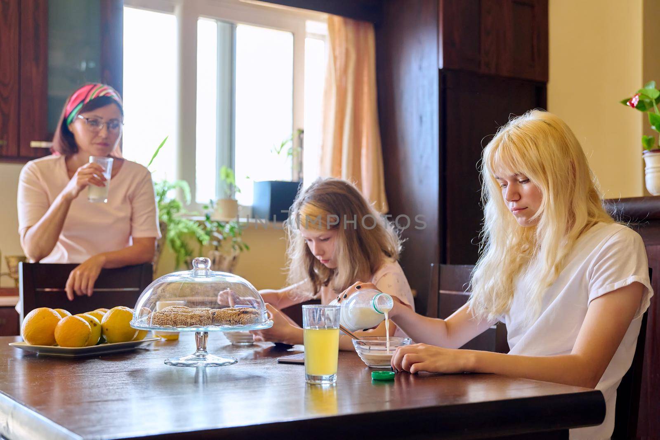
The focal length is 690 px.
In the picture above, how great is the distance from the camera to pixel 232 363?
128 cm

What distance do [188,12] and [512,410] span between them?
10.7 feet

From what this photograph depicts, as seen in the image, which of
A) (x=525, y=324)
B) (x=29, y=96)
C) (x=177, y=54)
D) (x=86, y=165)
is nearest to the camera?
(x=525, y=324)

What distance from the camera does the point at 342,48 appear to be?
395 cm

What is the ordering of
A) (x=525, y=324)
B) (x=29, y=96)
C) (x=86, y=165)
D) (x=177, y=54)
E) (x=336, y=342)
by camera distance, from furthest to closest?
1. (x=177, y=54)
2. (x=29, y=96)
3. (x=86, y=165)
4. (x=525, y=324)
5. (x=336, y=342)

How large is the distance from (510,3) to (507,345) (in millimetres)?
2793

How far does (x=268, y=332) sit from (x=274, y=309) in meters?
0.07

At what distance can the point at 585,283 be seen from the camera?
4.53 feet

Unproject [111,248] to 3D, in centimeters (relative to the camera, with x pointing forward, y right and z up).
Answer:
(247, -79, -10)

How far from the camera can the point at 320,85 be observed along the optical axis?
13.7ft

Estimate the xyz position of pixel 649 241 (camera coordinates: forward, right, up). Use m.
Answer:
(1.96, 0.91, -0.06)

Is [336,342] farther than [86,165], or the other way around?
[86,165]

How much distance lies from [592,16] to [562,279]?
3.15 meters

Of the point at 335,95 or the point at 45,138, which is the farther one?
the point at 335,95

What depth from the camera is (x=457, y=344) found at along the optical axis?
64.1 inches

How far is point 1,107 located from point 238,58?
1379 mm

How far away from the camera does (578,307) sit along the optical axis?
1.39m

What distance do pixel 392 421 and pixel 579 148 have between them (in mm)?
873

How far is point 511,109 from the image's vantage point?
3.92 meters

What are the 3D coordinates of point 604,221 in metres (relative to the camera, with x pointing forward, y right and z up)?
(1.45, 0.58, 0.00)

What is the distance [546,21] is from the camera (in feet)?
13.2

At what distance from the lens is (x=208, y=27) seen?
3.82 meters

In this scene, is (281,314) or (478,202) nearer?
(281,314)
